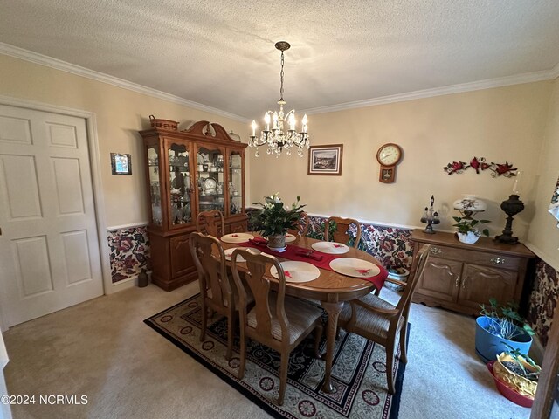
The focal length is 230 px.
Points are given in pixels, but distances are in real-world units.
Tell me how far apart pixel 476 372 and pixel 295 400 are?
144 centimetres

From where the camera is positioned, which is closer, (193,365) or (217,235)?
(193,365)

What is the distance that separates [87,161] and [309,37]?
2.56 meters

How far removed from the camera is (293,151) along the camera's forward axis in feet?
12.6

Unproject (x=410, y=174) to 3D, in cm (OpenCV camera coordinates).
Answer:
(171, -46, 294)

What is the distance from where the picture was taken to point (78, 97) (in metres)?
2.32

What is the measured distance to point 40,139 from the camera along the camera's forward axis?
7.10 ft

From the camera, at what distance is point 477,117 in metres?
2.53

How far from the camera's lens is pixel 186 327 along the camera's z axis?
2.17 m

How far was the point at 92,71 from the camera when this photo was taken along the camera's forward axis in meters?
2.35

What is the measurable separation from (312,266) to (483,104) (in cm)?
265

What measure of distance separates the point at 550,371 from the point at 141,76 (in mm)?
3663

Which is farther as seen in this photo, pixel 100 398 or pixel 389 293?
pixel 389 293

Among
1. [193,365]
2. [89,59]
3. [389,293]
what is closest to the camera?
[193,365]

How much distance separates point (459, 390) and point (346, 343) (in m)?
0.80

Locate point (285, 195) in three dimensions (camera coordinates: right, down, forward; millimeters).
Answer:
(101, -242, 4035)

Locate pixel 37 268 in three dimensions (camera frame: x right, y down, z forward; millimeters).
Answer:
(-2409, 588, 2256)

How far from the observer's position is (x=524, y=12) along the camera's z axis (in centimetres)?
142

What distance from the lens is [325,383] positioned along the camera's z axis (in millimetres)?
1552

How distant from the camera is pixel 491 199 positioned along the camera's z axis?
2.55 m

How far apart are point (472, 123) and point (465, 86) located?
413 mm

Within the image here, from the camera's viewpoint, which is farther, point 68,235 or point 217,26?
point 68,235

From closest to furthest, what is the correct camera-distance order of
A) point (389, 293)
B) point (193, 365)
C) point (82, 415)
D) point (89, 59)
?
point (82, 415)
point (193, 365)
point (89, 59)
point (389, 293)
